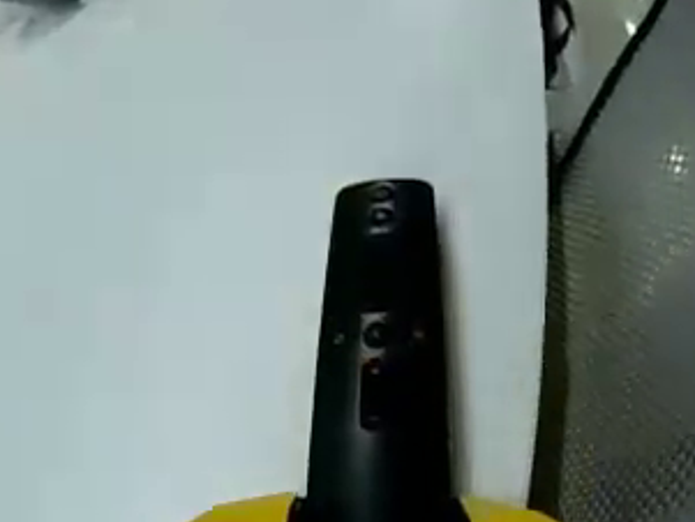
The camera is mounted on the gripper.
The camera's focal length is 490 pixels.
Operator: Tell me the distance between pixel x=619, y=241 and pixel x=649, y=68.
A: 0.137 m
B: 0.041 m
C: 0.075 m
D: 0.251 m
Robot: C
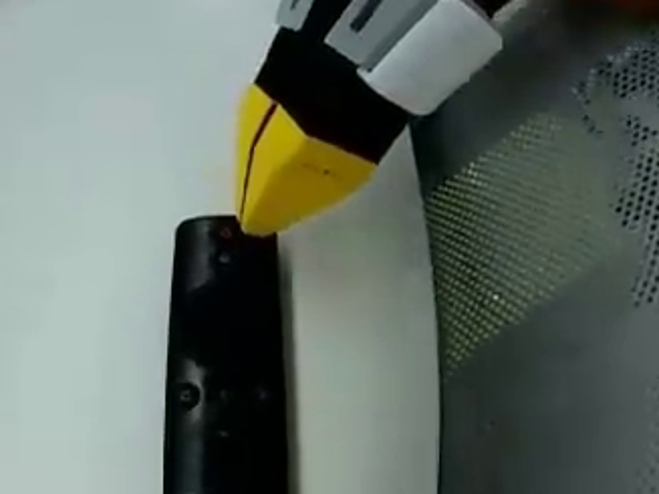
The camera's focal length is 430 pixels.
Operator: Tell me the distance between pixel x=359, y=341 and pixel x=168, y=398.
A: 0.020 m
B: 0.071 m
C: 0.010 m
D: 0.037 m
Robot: B
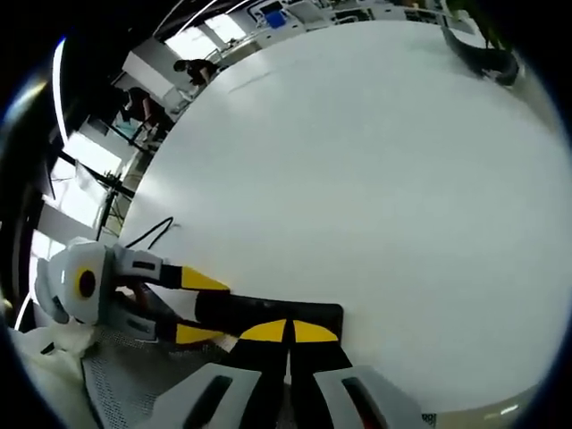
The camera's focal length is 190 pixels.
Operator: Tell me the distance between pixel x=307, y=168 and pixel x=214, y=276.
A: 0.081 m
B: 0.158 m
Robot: B
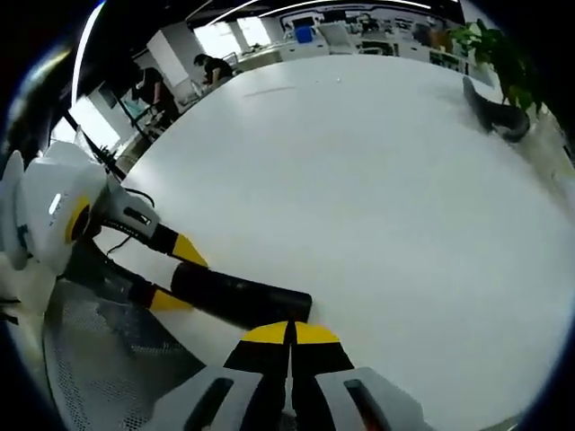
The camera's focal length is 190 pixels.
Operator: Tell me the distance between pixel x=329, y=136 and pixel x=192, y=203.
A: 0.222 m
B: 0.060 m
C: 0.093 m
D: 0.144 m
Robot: A
